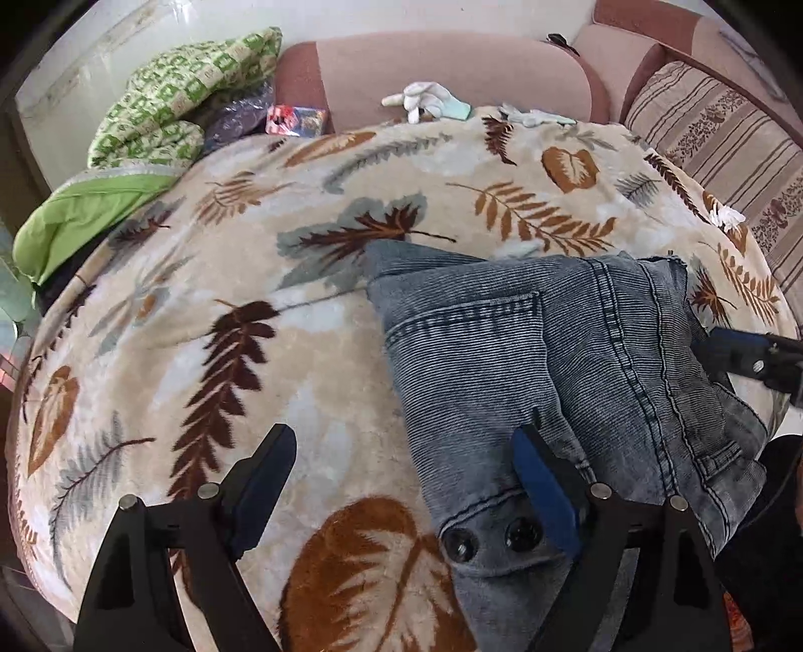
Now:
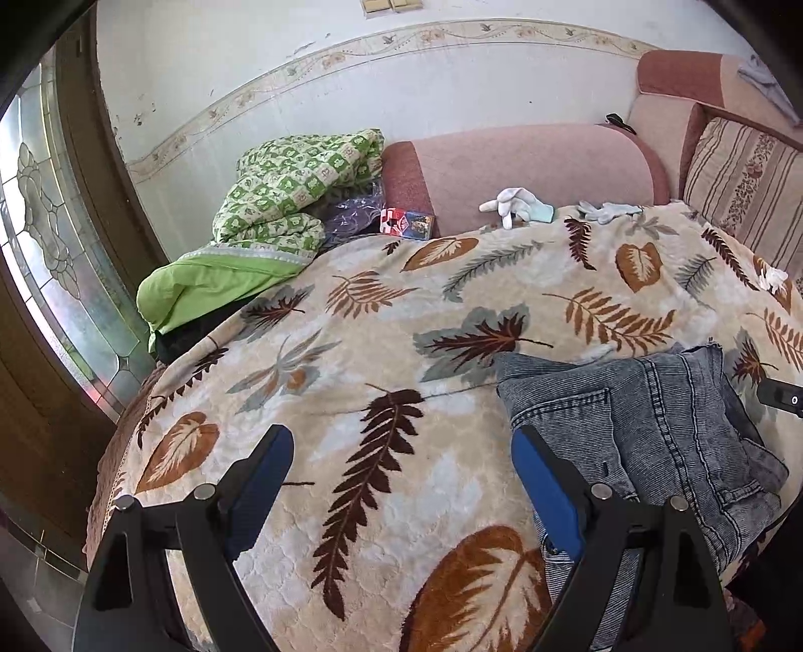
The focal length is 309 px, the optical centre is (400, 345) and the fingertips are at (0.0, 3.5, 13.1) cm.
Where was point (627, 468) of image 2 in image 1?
[571, 419]
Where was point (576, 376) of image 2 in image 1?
[487, 272]
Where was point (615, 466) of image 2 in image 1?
[551, 414]
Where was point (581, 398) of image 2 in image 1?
[496, 305]
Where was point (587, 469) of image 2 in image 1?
[508, 419]
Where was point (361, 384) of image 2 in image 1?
[209, 301]
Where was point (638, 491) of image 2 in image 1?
[591, 458]
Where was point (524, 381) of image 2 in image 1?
[404, 278]
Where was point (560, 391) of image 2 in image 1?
[461, 294]
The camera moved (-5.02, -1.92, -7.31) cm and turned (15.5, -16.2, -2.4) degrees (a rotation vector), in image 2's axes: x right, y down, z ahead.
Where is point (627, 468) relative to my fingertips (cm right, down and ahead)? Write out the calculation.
Same point in image 1: (571, 419)
Lens distortion: too large to triangulate
Depth by eye: about 15.4 cm
Right of the camera: about 15.4 cm
Down from the camera: about 8.4 cm
Offset = (right, down, depth) - fingertips = (15.4, 8.4, 15.4) - (0.0, 3.5, 13.1) = (15.4, 4.9, 2.3) cm
Between the fingers? no
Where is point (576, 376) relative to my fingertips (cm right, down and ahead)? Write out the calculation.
Same point in image 1: (487, 272)
Lens distortion: too large to triangulate
Depth by eye: about 20.3 cm
Right of the camera: about 13.2 cm
Down from the camera: about 2.4 cm
Offset = (right, down, depth) - fingertips = (13.2, 2.4, 20.3) - (0.0, 3.5, 13.1) = (13.2, -1.1, 7.2) cm
Between the fingers? no
